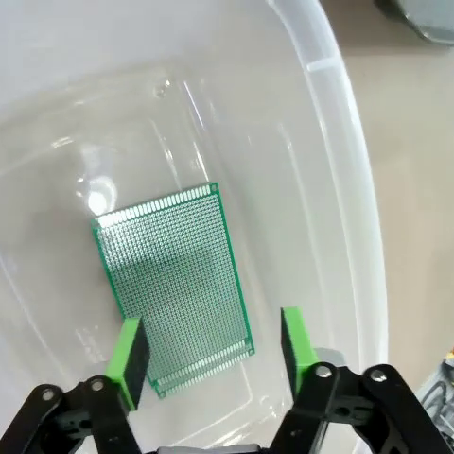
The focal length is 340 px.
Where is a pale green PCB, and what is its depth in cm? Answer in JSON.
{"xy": [177, 285], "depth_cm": 21.8}
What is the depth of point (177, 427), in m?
0.242
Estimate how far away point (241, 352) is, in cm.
24.8
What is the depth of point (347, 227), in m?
0.150
